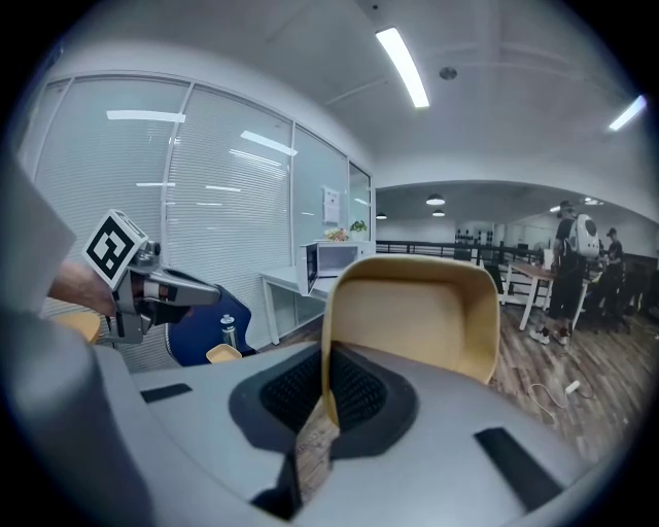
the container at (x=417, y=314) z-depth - 0.139 m
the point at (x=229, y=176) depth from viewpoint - 1.020 m
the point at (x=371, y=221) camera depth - 3.138 m
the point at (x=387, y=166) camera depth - 2.857 m
